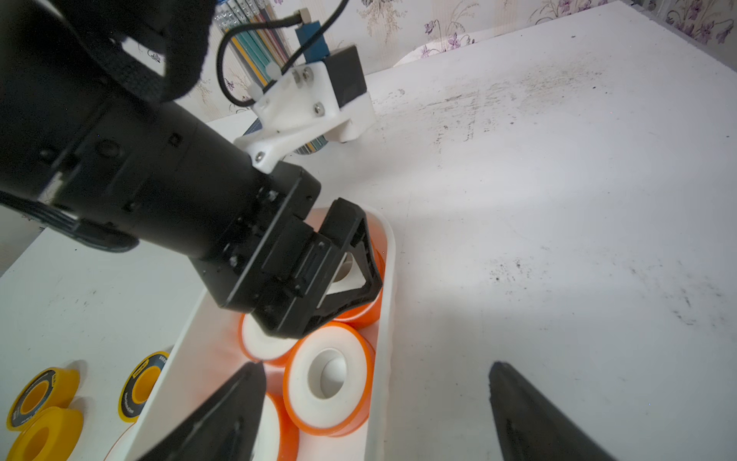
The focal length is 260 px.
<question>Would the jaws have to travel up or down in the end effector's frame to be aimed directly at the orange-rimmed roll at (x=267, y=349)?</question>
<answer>Down.</answer>
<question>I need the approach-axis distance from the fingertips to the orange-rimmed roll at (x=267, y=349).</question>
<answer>About 0.086 m.</answer>
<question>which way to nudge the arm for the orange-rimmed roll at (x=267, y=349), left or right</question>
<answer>Left.</answer>
